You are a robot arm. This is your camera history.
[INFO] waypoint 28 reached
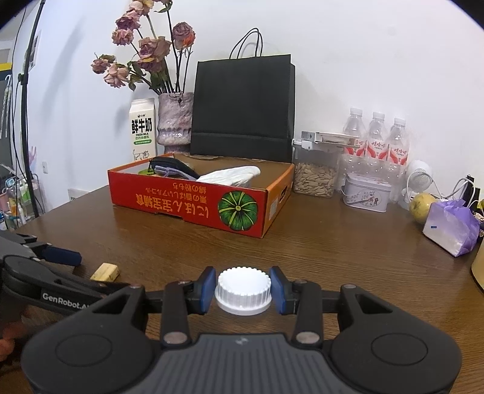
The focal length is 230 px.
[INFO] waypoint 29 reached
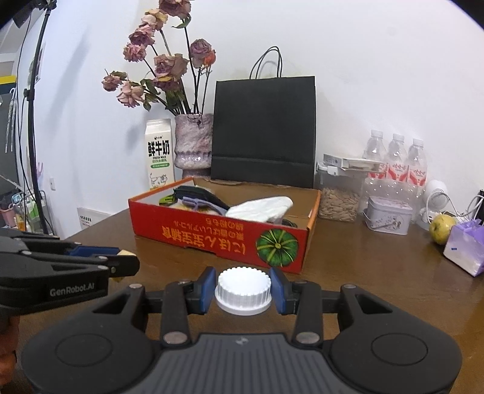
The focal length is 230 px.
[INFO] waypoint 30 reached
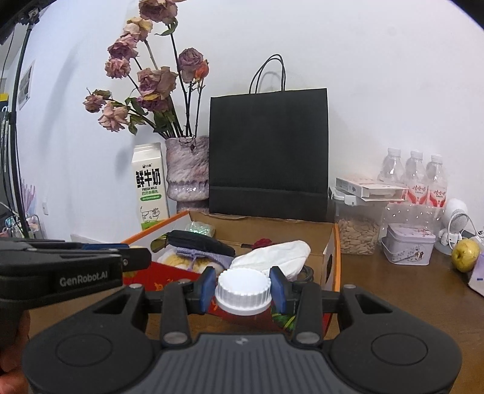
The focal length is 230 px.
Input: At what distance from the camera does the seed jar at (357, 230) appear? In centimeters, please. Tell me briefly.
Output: Estimated at 40.9 centimetres.
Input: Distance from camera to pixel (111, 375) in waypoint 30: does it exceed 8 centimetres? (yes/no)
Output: no
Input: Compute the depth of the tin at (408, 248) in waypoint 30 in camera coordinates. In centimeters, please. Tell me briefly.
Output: 35.2 centimetres.
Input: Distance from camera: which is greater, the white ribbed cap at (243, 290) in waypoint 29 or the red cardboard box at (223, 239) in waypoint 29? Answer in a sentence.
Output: The red cardboard box is further away.
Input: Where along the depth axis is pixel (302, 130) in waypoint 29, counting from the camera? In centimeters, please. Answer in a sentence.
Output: The depth is 45.1 centimetres.
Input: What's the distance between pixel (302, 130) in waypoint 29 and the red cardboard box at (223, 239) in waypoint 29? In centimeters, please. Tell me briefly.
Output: Looks like 29.7 centimetres.
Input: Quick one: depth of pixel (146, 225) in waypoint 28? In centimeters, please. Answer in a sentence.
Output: The depth is 34.1 centimetres.
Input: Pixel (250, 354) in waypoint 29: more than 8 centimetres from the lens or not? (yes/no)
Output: no
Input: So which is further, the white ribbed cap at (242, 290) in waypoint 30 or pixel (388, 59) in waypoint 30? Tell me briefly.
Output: Pixel (388, 59) in waypoint 30, I'd say.
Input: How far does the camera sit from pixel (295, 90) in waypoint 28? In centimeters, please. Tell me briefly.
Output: Roughly 52.5 centimetres from the viewpoint.
